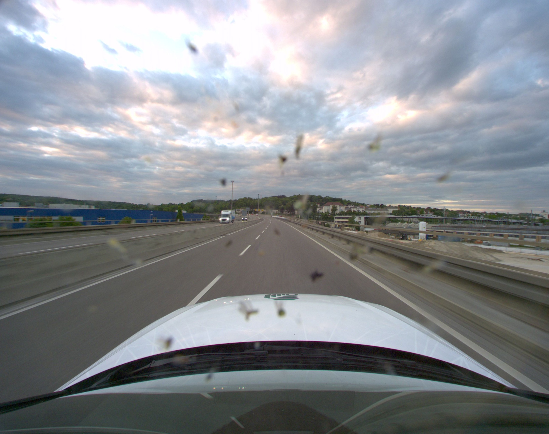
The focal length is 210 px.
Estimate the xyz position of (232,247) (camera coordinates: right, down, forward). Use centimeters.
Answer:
(-235, 162, 1061)

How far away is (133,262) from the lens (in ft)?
22.7

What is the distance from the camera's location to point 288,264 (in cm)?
660

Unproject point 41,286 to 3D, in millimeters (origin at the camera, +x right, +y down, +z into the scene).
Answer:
(-5124, 1508, 4447)

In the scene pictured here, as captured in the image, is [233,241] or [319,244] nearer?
[319,244]

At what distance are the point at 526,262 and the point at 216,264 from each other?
76.3 m

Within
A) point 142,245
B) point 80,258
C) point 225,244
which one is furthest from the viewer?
point 225,244

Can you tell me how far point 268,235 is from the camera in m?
17.2

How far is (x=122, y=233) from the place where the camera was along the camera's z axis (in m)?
18.9

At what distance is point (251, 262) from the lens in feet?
22.4

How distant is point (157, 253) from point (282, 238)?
7863 millimetres

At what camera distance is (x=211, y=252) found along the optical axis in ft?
29.9

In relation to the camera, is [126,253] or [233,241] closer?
[126,253]

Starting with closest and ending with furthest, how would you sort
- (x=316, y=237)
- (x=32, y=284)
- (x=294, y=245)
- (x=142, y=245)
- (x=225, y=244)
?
(x=32, y=284), (x=142, y=245), (x=294, y=245), (x=225, y=244), (x=316, y=237)

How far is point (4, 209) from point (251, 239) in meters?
116

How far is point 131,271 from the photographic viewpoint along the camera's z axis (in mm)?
5957

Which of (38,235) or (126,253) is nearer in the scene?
(126,253)

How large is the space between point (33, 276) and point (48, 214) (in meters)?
109

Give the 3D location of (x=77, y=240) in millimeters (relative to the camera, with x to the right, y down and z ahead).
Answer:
(-12552, 1549, 12841)

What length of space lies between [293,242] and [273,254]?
373cm

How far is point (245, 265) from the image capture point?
6526 mm

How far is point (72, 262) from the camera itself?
5.54 metres

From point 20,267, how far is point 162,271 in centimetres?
274
